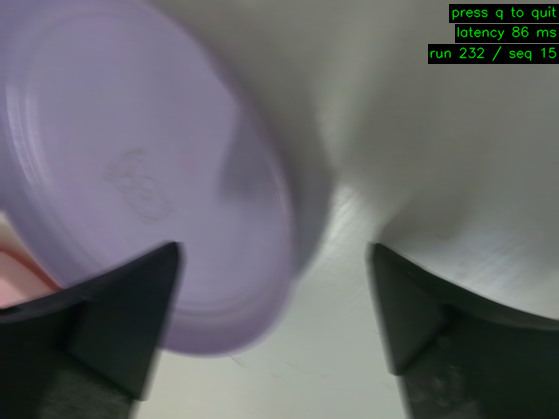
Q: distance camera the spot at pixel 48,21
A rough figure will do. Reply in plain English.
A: The depth of the spot at pixel 48,21 is 158 mm.
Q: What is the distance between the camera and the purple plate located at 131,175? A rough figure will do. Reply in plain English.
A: From the lens, the purple plate located at 131,175 is about 186 mm away.
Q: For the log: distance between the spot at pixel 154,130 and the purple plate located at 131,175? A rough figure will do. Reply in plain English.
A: The estimated distance from the purple plate located at 131,175 to the spot at pixel 154,130 is 35 mm.
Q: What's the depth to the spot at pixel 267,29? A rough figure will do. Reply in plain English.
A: The camera sees the spot at pixel 267,29 at a depth of 125 mm.
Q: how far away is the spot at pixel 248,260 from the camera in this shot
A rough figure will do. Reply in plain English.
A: The estimated depth of the spot at pixel 248,260 from the camera is 175 mm.
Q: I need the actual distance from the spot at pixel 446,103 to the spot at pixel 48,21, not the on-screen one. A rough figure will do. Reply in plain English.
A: Measured in 3D, the distance from the spot at pixel 446,103 to the spot at pixel 48,21 is 178 mm.
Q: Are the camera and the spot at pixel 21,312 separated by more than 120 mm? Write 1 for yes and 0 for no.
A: 0
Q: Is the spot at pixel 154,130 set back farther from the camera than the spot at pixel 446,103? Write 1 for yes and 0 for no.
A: 1
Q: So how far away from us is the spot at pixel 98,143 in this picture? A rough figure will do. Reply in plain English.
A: In camera coordinates, the spot at pixel 98,143 has a depth of 184 mm.
